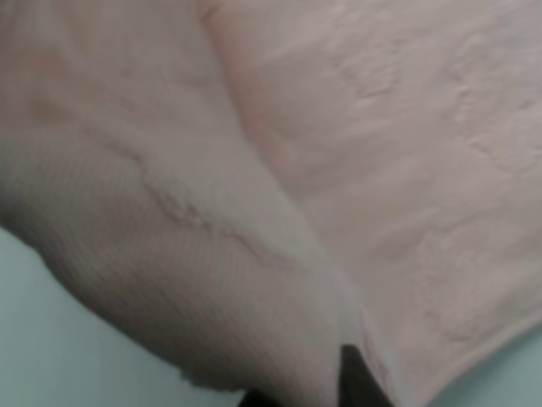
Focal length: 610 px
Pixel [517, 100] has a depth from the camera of 0.232 m.
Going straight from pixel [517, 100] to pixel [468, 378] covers 0.106 m.
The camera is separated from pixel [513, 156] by 0.232 m.
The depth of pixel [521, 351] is 0.228 m.
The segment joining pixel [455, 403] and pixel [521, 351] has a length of 0.032 m.
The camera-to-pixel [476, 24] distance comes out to 0.229 m.
